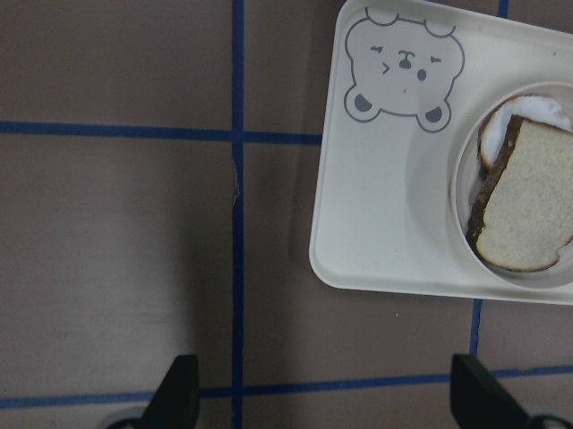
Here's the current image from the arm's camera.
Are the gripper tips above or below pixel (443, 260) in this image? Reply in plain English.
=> The gripper tips appear below pixel (443, 260) in the image.
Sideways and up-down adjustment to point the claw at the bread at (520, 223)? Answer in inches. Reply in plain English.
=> Adjust 7.8 inches right and 1.0 inches up.
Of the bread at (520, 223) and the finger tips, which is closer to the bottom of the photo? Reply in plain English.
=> The finger tips are nearer the bottom of the photo than the bread at (520, 223).
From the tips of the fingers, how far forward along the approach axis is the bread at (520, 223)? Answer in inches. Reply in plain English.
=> It's 8.8 inches.
